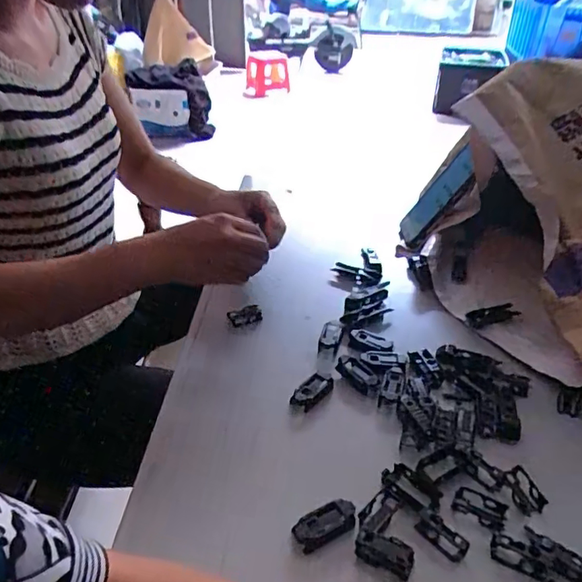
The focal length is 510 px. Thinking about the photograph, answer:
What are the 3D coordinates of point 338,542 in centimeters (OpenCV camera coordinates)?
(3.5, 18.7, 37.9)

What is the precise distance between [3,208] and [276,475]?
39.2 cm

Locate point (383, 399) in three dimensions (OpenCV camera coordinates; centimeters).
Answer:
(9.0, 10.5, 49.3)

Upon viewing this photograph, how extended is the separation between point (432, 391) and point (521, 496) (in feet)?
0.407

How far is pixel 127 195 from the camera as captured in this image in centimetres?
108.5

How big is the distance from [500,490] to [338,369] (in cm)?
18.5

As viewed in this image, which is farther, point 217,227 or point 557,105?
point 557,105

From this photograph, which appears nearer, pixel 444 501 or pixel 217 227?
pixel 444 501

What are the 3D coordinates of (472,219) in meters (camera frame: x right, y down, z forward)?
(0.252, -0.099, 0.707)

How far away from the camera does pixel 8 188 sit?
52.5 centimetres

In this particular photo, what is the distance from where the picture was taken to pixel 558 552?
0.367m

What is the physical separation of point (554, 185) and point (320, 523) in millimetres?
486

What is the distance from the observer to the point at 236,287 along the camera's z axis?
1.868 ft

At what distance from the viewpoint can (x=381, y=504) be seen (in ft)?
1.341

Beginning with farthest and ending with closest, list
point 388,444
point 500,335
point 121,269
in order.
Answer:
1. point 500,335
2. point 121,269
3. point 388,444

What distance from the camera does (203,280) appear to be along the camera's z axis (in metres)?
0.551

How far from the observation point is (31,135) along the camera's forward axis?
0.523 metres

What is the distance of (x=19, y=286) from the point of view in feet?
1.633

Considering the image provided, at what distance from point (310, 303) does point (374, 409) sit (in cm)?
18.3

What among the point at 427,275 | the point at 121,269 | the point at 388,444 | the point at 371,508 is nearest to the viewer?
the point at 371,508

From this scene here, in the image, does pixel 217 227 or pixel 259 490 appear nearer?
pixel 259 490

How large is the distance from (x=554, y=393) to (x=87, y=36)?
70.0 cm

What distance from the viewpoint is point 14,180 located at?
523 millimetres
